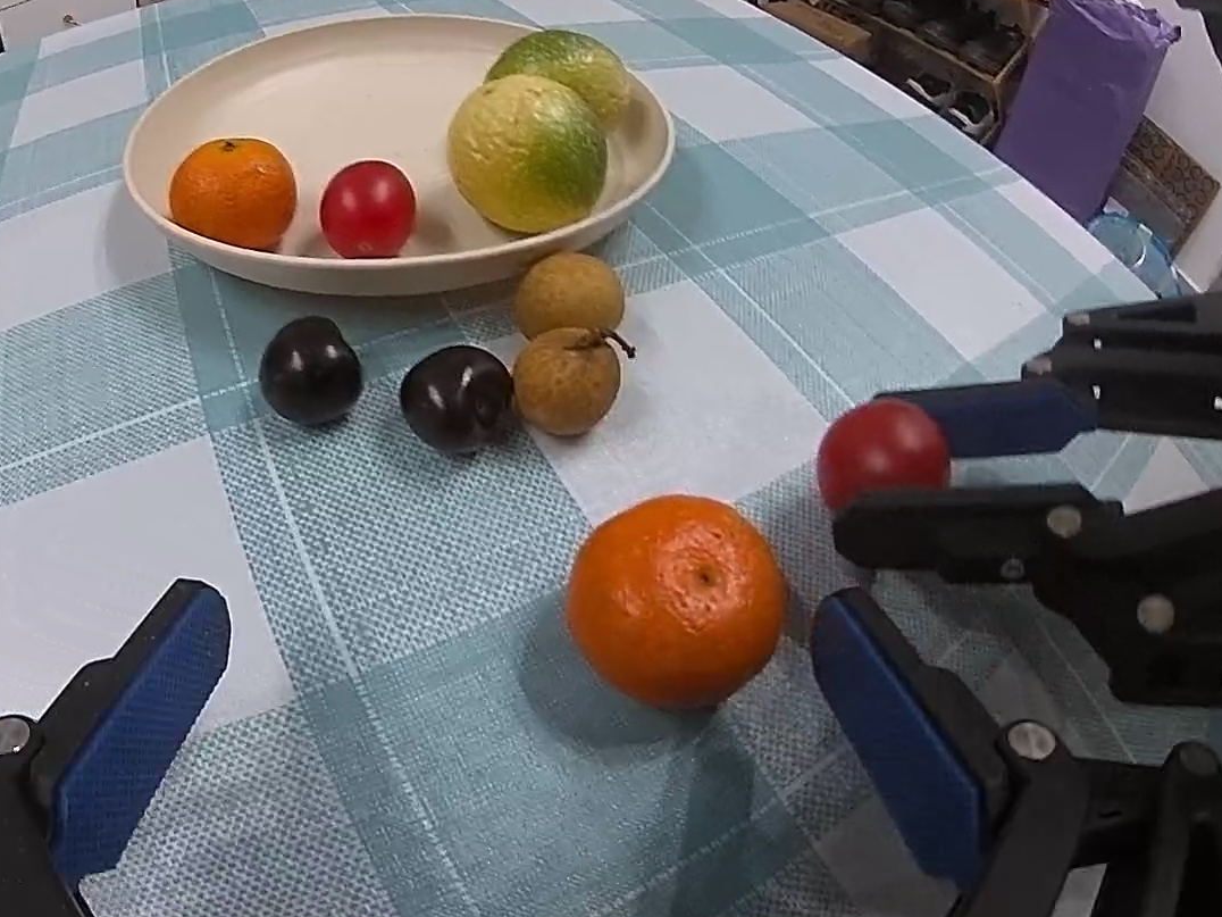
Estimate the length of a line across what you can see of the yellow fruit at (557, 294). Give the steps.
Actual size ≈ 3.2 cm
Opposite edges: (515, 300), (622, 287)
Size in the image = √((622 - 515)² + (300 - 287)²) = 108 px
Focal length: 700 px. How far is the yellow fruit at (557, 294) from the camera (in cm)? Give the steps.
Distance = focal length · actual size / size in the image = 700 · 3.2 / 108 = 20.7 cm
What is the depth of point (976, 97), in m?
1.437
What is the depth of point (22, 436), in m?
0.179
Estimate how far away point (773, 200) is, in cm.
29.4
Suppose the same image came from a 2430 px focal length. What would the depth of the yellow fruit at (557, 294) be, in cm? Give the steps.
Distance = focal length · actual size / size in the image = 2430 · 3.2 / 108 = 72.0 cm
